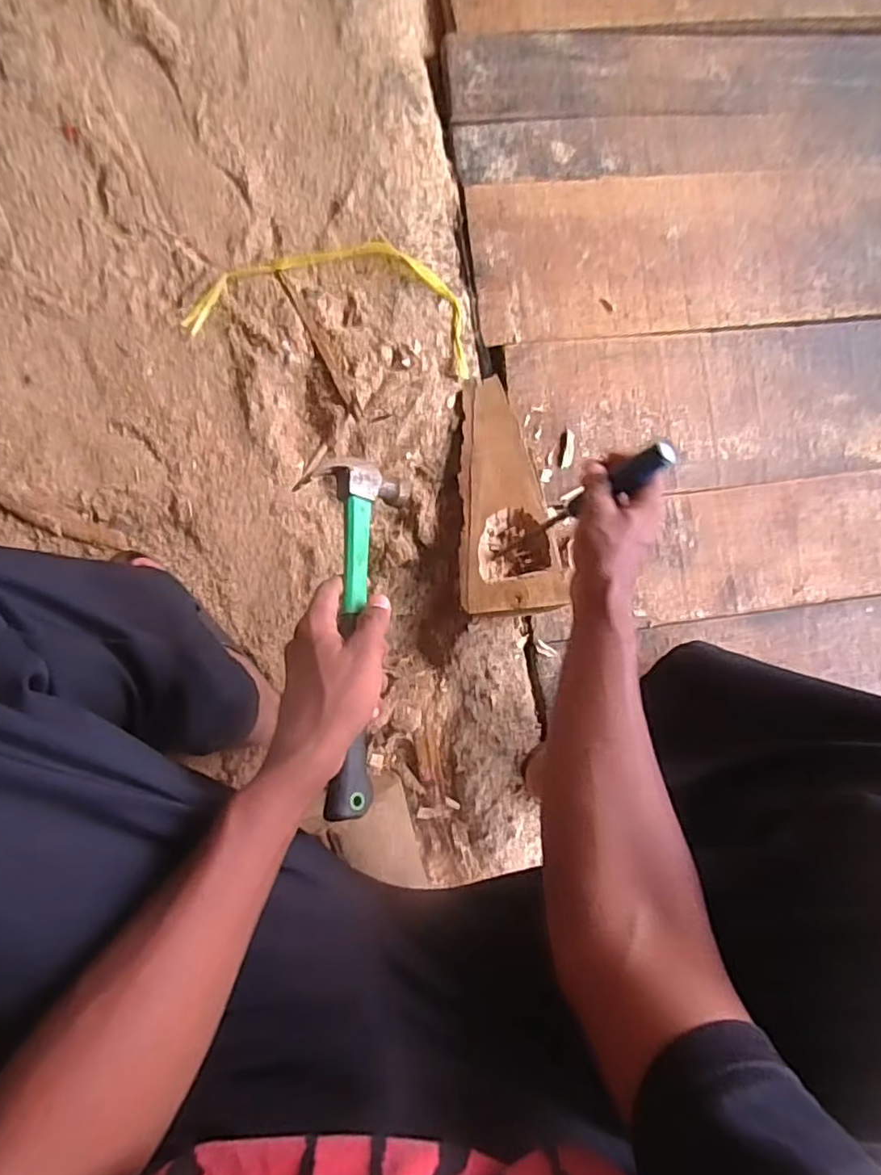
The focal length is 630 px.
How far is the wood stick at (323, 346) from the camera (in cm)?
70.0
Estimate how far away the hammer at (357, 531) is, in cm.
45.2
